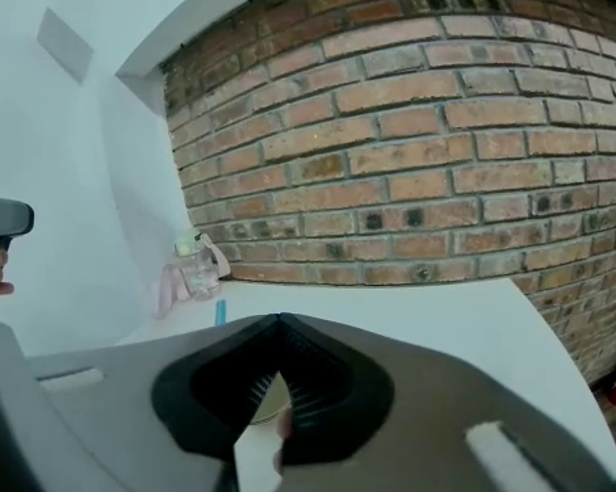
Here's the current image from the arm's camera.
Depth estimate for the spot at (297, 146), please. Estimated at 36.9 centimeters.
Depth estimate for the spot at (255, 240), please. Estimated at 49.1 centimeters.
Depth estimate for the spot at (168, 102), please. Estimated at 40.3 centimeters.
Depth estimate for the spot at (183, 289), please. Estimated at 47.2 centimeters.
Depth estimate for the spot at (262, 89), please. Estimated at 33.7 centimeters.
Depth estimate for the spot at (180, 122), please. Estimated at 41.9 centimeters.
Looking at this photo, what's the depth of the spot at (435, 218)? 35.0 centimeters from the camera.
